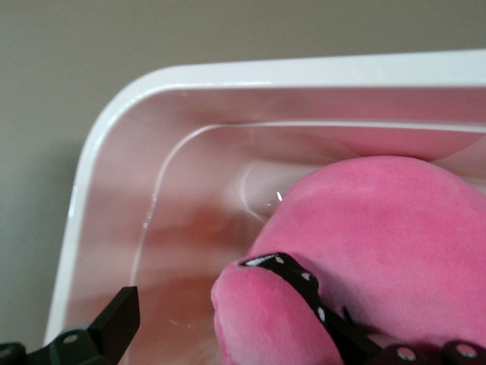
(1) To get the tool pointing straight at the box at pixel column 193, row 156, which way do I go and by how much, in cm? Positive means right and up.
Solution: [-2.3, +7.4]
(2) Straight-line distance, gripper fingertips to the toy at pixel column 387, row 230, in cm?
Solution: 9.0
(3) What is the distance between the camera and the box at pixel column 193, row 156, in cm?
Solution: 19.6
